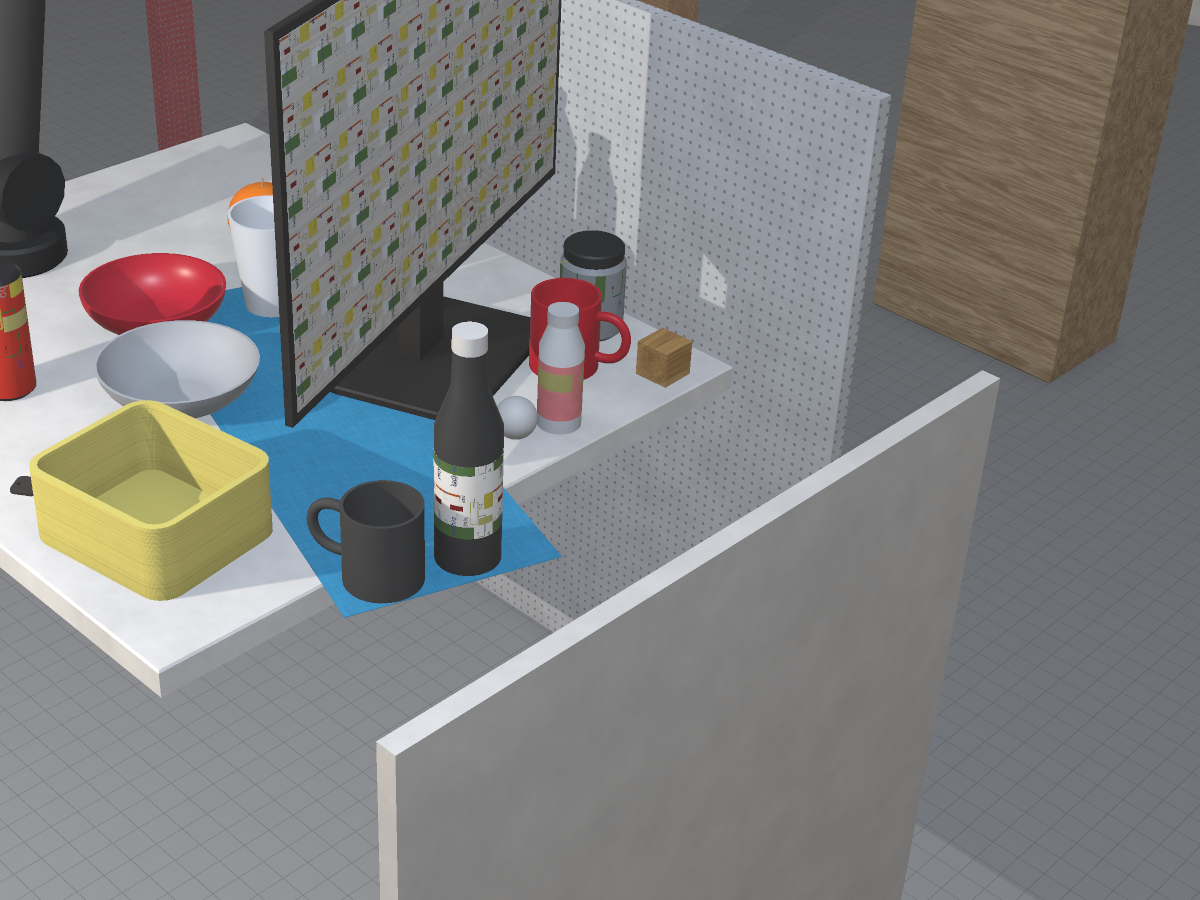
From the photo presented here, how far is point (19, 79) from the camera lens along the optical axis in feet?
6.511

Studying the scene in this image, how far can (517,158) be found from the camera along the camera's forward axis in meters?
2.027

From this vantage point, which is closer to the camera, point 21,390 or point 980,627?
point 21,390

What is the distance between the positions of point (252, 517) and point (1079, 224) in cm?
196.4

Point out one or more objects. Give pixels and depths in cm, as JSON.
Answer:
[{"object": "cube", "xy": [663, 357], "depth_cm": 192.1}, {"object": "monitor", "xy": [400, 185], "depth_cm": 176.7}]

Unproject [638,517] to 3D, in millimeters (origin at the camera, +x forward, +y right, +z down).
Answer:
(2493, 51, 89)

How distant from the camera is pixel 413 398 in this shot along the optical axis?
1878 millimetres

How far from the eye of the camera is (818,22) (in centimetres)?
485.8

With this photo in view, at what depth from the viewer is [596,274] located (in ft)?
6.428

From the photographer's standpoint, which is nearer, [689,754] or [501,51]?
[689,754]

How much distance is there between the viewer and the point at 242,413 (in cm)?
185.9

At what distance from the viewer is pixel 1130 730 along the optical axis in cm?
260.6

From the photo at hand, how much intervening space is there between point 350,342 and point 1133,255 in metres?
2.070

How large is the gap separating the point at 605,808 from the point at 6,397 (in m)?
0.750

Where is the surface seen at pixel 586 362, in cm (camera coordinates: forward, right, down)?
(193.4, -1.4, -9.0)

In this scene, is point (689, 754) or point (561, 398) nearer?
point (689, 754)

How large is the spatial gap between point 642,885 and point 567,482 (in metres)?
0.990

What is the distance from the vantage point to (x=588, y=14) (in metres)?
2.207
